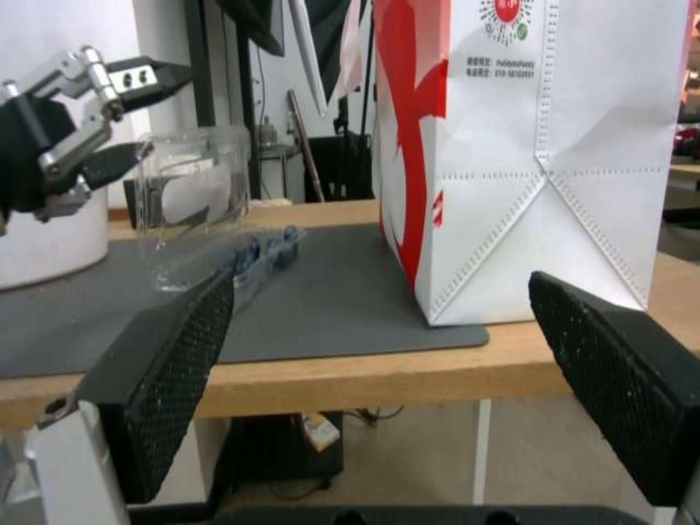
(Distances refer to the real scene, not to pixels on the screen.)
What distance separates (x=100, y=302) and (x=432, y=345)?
1.160ft

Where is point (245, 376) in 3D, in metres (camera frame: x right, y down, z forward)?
(-0.074, 0.060, 0.248)

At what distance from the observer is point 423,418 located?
4.690 ft

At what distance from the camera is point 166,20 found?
39.84 inches

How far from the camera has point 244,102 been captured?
148.1 cm

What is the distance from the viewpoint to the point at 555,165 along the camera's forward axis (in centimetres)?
28.1

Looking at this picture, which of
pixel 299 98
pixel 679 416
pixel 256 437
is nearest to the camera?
pixel 679 416

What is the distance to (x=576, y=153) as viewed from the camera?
0.281 metres

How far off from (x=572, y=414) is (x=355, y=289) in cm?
147.3

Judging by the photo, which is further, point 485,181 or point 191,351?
point 485,181

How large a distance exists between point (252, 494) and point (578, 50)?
124.6cm

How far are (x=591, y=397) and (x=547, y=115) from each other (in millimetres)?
233

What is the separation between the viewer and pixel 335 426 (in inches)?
52.79

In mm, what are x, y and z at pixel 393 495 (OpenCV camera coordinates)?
(137, 568, 1143)

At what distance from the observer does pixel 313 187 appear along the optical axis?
2.807 metres

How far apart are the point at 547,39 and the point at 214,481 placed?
128.9 centimetres

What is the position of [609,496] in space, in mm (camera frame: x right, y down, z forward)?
(835, 570, 1132)

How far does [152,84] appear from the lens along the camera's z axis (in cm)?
24.2

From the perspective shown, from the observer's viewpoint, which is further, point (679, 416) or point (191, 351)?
point (191, 351)

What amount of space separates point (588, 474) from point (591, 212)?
4.091ft

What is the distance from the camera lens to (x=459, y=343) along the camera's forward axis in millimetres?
274

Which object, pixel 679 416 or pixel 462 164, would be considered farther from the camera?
pixel 462 164

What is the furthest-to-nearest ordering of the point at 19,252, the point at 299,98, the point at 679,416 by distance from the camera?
the point at 299,98 → the point at 19,252 → the point at 679,416
